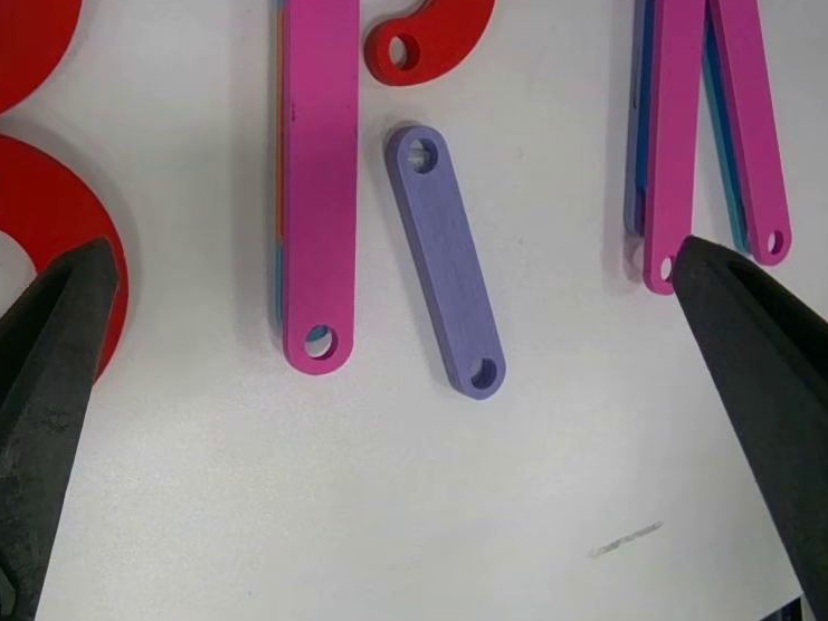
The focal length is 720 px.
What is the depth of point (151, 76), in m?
0.176
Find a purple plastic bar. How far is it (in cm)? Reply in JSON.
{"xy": [422, 182], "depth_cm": 20.6}
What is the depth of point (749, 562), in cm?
31.3
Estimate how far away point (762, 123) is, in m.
0.264
